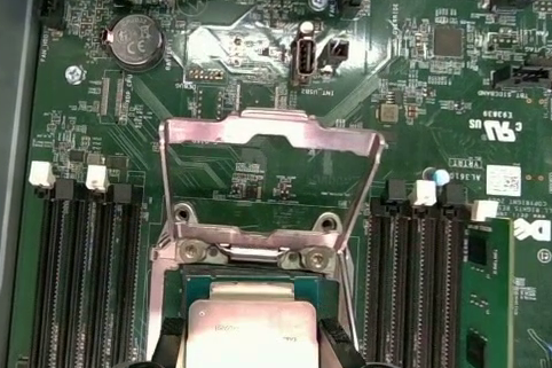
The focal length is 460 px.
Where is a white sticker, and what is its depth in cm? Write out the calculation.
Position in the image: (503, 180)
Edge pixels: (487, 181), (521, 181)
Span in the image = 521 - 487 = 34 px
Actual span ≈ 1.3 cm
Distance = focal length · actual span / span in the image = 460 · 1.3 / 34 = 17.6 cm
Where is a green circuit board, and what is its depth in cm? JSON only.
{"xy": [404, 73], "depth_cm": 17.7}
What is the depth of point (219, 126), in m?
0.122
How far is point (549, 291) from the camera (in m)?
0.169
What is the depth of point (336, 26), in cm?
17.9
